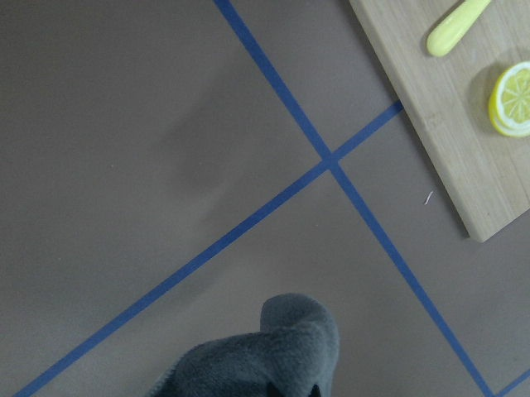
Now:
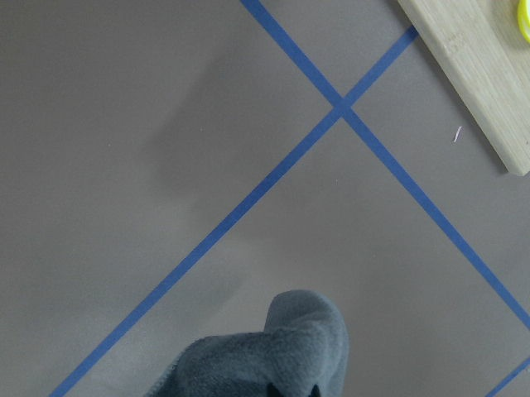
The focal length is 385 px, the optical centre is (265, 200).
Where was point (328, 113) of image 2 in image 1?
[317, 164]
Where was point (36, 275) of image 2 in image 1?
[25, 277]
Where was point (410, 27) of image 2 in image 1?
[397, 102]
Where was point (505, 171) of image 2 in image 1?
[467, 236]
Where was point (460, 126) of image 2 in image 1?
[432, 191]
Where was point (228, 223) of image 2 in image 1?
[214, 252]
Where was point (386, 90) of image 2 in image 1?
[370, 152]
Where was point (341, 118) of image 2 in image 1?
[328, 170]
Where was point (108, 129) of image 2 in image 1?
[118, 152]
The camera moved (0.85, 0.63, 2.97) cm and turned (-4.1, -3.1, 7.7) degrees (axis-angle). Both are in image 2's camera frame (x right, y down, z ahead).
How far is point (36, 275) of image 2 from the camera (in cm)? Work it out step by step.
Match in image 1: (25, 277)
Lens distortion: small
With the camera's turn undone = (25, 277) rotated by (4.1, 3.1, -7.7) degrees = (66, 275)
Shift in x = 66 - 36 = 30 px
Pixels from centre = 66 - 265 = -199 px
Depth = (focal length × move right - pixels from centre × move ahead) / shift = (385 × 0.85 - (-199) × 2.97) / 30 = (327.25 - (-591.03)) / 30 = 918.28 / 30 = 30.6 cm
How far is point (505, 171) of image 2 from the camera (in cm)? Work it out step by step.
Match in image 1: (467, 236)
Lens distortion: small
With the camera's turn undone = (467, 236) rotated by (4.1, 3.1, -7.7) degrees = (495, 180)
Shift in x = 495 - 505 = -10 px
Pixels from centre = 495 - 265 = 230 px
Depth = (focal length × move right - pixels from centre × move ahead) / shift = (385 × 0.85 - 230 × 2.97) / (-10) = (327.25 - 683.1) / (-10) = -355.85 / (-10) = 35.6 cm
